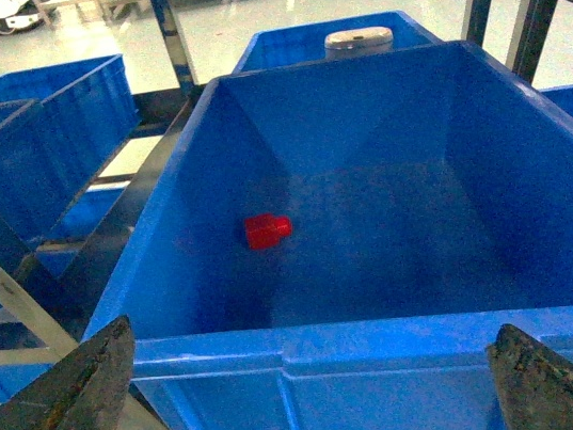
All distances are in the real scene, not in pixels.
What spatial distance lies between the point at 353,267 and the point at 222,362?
0.319 metres

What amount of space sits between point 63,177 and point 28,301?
1.279ft

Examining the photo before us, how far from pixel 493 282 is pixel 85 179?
711mm

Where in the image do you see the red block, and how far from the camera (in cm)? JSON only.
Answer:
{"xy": [268, 232], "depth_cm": 54.9}

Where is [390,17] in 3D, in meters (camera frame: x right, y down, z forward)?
(0.223, -0.427, 0.947)

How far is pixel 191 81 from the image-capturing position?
1020 mm

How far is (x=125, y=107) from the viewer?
1013mm

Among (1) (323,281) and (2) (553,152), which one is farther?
(1) (323,281)

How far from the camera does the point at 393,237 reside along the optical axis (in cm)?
54.3

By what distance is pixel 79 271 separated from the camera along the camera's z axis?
50.0 centimetres

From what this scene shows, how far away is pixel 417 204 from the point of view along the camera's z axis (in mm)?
593

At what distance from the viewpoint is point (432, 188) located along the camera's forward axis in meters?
0.615

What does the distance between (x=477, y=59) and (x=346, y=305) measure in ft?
1.093

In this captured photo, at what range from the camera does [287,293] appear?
1.609 ft

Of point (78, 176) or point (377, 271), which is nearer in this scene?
point (377, 271)

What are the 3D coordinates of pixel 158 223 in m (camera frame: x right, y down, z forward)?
(-0.099, 0.007, 0.327)

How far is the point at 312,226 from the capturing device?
0.584m

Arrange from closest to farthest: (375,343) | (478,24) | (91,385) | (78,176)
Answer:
(91,385) → (375,343) → (78,176) → (478,24)
